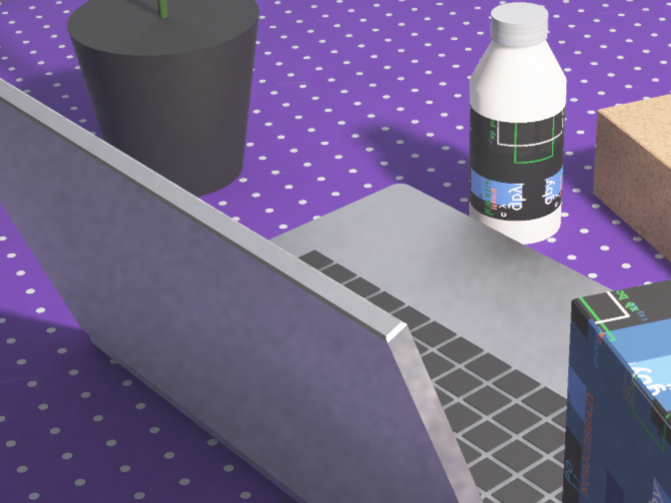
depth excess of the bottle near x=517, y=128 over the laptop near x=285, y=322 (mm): 318
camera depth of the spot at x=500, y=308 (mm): 783
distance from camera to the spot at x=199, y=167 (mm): 911
